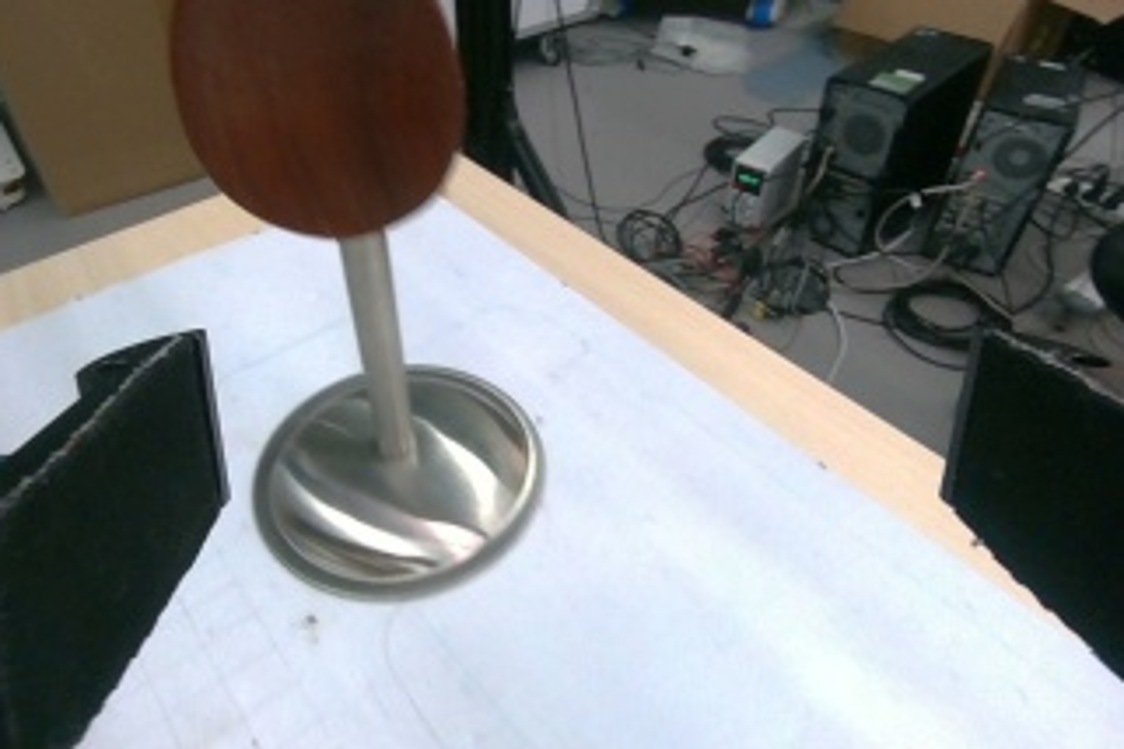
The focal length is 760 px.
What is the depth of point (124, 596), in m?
0.070
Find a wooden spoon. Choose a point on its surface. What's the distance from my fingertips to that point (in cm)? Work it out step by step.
Where the fingertips would meet: at (560, 386), depth ≈ 11.2 cm
Wooden spoon: at (313, 50), depth ≈ 24.0 cm
Ahead = object depth - fingertip depth = 24.0 - 11.2 = 12.8 cm
Right of the fingertips ≈ -6.8 cm
Down from the fingertips ≈ -9.7 cm
Total distance = √(ahead² + right² + down²) = √(12.8² + (-6.8)² + (-9.7)²) = 17.4 cm
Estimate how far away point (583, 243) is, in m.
0.563
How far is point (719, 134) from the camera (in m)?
2.041
